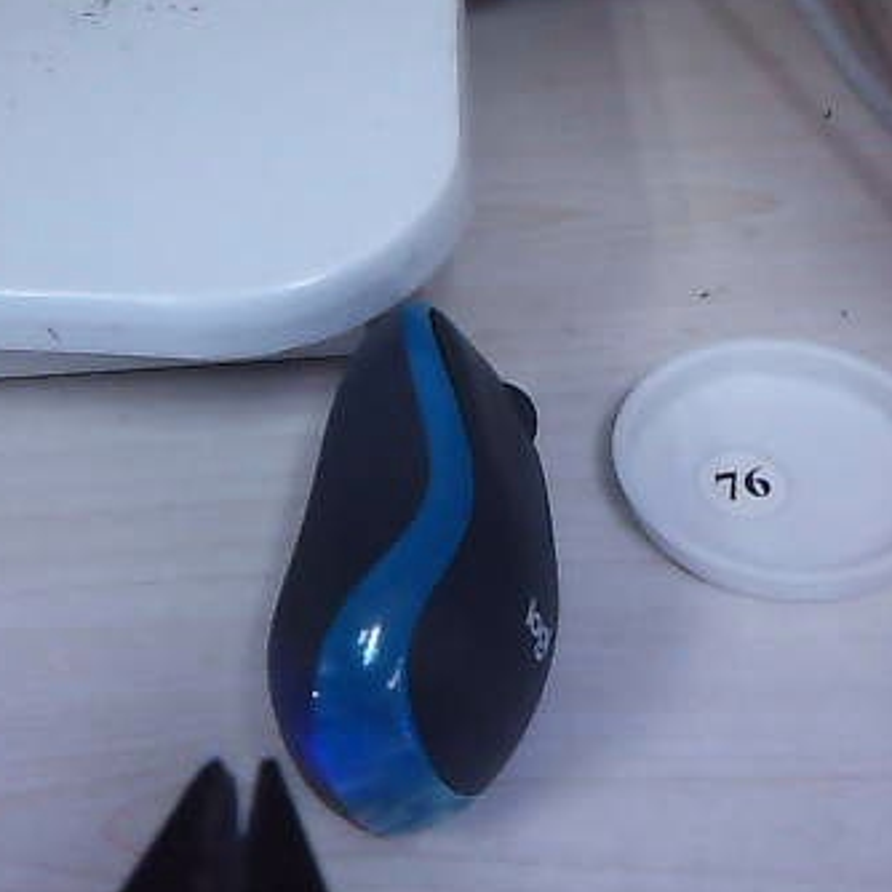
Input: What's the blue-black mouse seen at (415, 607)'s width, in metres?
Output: 0.05 m.
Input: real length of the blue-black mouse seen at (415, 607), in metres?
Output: 0.08 m.
